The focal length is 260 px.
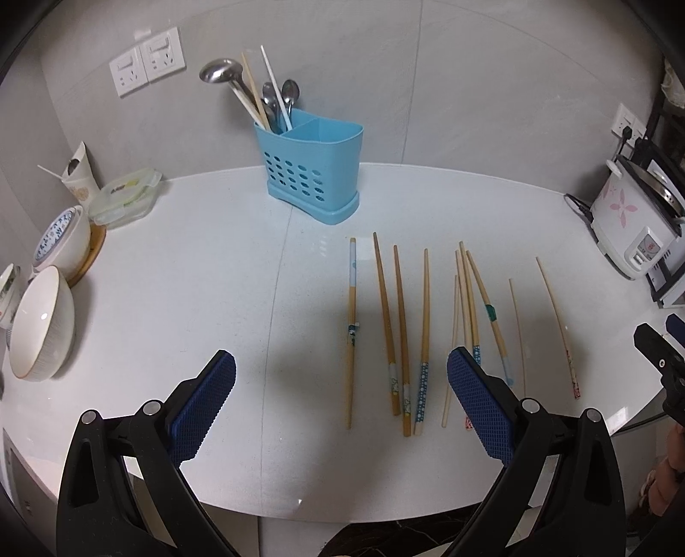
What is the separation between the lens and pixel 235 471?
201 millimetres

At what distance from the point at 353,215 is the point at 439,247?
0.14m

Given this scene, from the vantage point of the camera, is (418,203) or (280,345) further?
(418,203)

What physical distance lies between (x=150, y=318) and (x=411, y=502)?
1.263 feet

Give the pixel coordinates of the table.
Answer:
(171,300)

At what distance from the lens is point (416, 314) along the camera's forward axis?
0.984 feet

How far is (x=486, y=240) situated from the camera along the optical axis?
1.206ft

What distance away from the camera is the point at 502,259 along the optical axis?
0.35 meters

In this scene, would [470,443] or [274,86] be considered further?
[274,86]

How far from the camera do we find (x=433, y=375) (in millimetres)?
258

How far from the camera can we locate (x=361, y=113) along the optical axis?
38.7 cm

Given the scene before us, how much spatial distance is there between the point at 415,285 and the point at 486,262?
124 mm

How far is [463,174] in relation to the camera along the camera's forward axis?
0.47m

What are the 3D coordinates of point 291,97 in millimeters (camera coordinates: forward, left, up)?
(335, 74, 285)

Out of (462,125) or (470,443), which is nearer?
(470,443)

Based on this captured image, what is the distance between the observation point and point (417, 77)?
321 mm

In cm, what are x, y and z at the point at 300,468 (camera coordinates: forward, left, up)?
(20.7, 3.7, -18.0)

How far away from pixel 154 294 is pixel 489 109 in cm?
63.2
